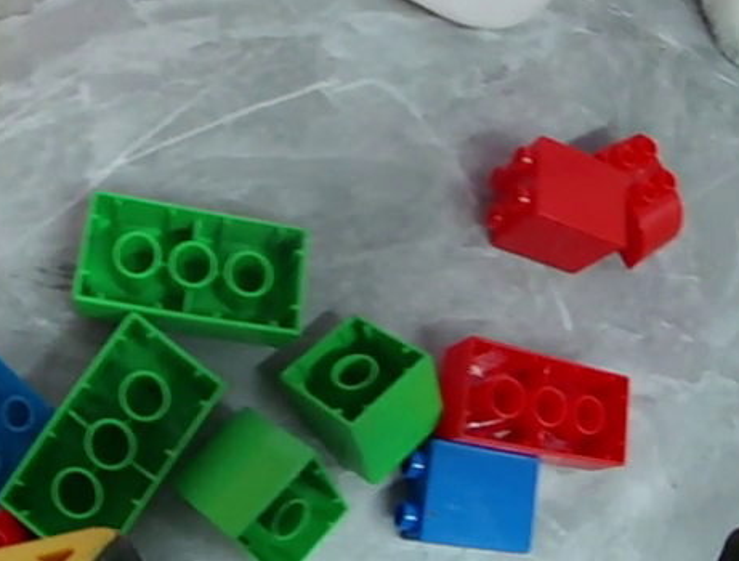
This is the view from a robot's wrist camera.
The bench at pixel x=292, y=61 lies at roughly 0.237 metres from the camera.
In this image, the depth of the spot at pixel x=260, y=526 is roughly 0.167 metres.
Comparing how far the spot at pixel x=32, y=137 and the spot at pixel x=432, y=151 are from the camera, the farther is the spot at pixel x=432, y=151.
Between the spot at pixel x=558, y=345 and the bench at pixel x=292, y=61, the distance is 0.142 metres.
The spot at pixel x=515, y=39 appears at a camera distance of 0.280 metres.
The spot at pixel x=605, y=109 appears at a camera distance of 0.288 metres.
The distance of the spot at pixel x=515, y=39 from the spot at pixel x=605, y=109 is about 0.053 metres.
